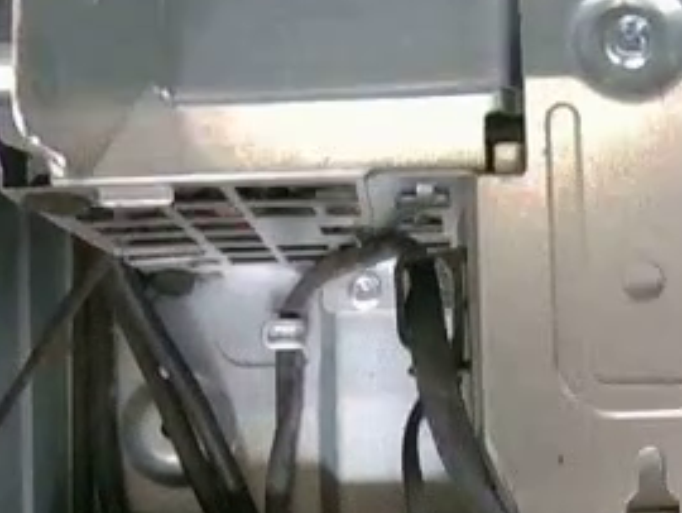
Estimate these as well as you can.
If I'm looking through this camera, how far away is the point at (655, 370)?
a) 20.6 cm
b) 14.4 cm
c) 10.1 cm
b
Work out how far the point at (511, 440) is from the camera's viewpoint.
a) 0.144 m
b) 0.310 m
a
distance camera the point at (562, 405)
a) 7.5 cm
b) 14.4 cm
b
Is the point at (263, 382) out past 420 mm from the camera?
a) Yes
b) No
b
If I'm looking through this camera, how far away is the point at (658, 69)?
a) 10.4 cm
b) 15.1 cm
b
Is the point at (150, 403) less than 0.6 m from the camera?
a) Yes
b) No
a
